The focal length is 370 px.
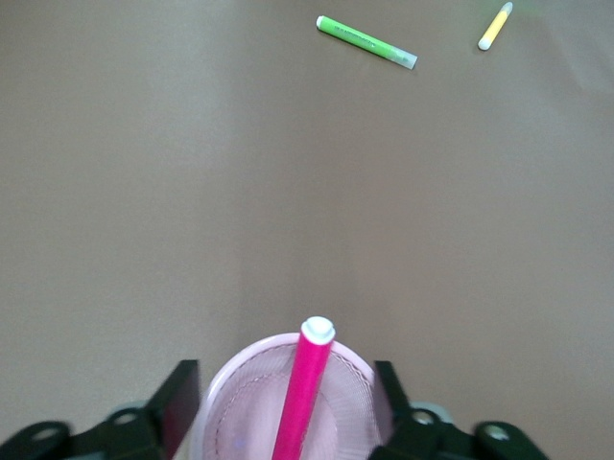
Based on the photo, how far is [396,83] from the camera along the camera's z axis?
0.43 metres

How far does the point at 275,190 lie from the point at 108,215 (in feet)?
0.45

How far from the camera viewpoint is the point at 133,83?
1.208ft

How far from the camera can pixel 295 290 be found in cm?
28.6

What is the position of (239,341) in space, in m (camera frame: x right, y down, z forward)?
(-0.050, 0.076, 0.261)

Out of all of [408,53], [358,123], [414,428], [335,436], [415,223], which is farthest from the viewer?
[408,53]

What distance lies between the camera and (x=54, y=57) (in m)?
0.37

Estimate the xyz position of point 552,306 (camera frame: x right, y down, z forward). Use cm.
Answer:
(20.7, 6.2, 31.5)

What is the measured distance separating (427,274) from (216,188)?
0.19 meters

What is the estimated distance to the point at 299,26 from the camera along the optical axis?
0.46 metres

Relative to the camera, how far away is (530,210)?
366 mm

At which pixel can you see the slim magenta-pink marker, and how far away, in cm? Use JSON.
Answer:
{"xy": [303, 393], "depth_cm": 18.0}

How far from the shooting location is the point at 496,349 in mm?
287

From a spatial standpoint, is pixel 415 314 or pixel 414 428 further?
pixel 415 314

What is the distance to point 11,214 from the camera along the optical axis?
281 mm

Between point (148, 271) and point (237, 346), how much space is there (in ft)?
0.29

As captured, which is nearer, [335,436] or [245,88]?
[335,436]

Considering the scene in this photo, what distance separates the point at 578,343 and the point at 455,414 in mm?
131
